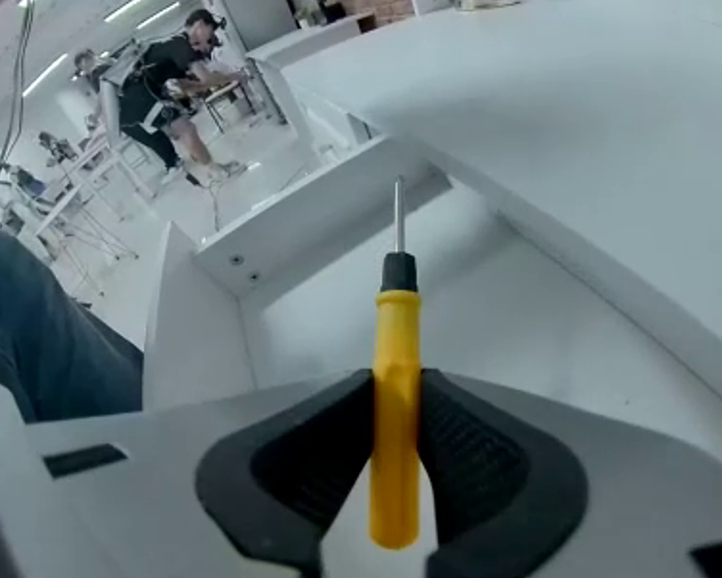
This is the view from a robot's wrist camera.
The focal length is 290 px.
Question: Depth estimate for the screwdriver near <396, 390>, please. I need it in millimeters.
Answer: 114 millimeters

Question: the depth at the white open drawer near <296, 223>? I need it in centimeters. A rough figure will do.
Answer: 31 centimeters

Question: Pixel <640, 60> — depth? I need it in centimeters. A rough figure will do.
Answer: 14 centimeters

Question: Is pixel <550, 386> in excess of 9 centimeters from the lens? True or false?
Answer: true

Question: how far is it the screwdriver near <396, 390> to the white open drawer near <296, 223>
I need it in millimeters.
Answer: 243 millimeters

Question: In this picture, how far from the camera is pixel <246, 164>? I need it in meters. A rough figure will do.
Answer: 2.22 meters

